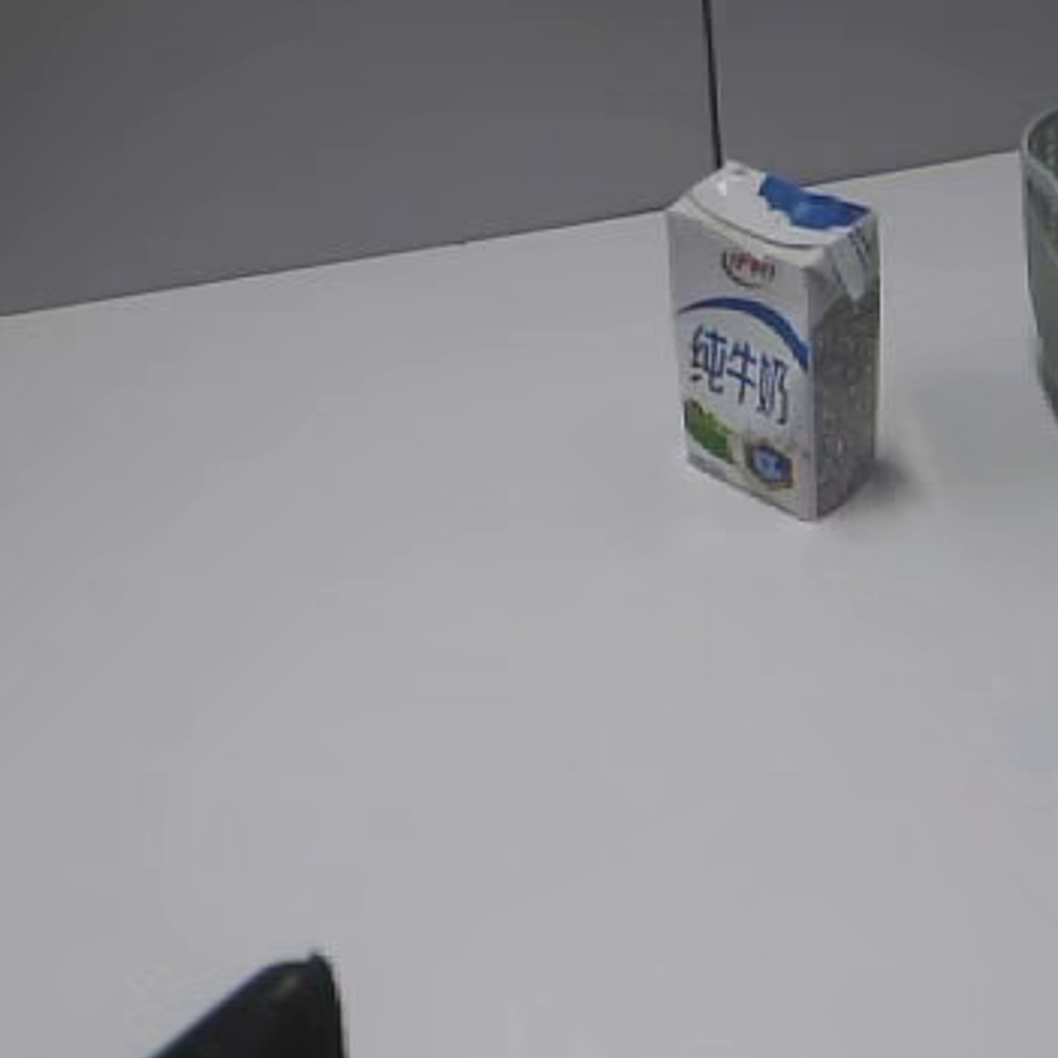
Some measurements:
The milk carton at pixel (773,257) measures 7.0 centimeters across.
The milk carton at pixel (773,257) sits 45.9 centimeters from the camera.
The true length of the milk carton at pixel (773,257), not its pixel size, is 11.5 centimeters.
